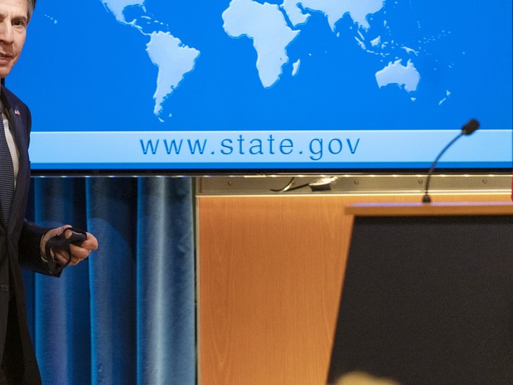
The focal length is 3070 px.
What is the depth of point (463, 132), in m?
6.357
